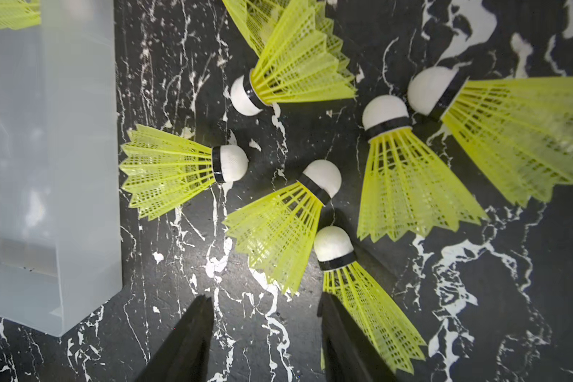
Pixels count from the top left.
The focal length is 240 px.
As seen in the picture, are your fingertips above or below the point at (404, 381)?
above
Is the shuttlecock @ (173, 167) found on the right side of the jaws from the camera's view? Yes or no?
no
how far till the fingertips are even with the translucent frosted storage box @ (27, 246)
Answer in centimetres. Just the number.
13.5
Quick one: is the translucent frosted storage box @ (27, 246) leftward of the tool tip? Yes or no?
yes
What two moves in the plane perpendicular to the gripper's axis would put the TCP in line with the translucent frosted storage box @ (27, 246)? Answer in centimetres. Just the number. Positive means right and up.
-26.3, -9.9
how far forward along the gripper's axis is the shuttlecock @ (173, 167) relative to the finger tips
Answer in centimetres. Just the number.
8.4
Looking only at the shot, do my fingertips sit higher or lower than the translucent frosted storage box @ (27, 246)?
lower
